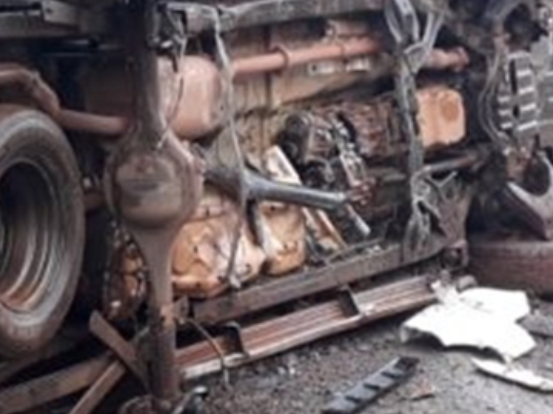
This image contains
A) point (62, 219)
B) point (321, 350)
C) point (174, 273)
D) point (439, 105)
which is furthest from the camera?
point (439, 105)

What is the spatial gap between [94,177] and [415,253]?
1.95 meters

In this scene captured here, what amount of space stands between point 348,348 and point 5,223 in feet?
6.14

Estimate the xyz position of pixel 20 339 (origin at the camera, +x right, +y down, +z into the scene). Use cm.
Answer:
(-63, 33, 316)

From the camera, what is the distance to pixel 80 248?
11.3 ft

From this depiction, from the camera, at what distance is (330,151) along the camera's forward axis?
16.2 ft

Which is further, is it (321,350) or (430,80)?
(430,80)

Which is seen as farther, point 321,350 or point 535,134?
point 535,134

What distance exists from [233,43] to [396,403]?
4.33 ft

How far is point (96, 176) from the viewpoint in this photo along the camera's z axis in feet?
12.2

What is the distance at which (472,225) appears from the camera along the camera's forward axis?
19.6 ft

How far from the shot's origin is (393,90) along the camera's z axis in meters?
5.29

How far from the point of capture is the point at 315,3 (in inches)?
186

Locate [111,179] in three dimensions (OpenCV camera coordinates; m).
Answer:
(-0.47, -0.08, 3.67)

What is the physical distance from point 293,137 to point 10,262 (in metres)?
1.78

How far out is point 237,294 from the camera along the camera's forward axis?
4346 millimetres

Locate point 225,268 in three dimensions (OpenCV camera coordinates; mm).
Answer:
(-167, 200, 4247)

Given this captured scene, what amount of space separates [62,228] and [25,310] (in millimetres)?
257

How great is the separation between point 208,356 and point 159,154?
2.61 feet

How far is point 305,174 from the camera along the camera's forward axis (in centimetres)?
493

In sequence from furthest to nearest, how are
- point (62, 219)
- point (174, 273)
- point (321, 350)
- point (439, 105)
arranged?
point (439, 105) → point (321, 350) → point (174, 273) → point (62, 219)

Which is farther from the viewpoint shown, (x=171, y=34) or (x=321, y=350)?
(x=321, y=350)

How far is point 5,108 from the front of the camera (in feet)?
10.3
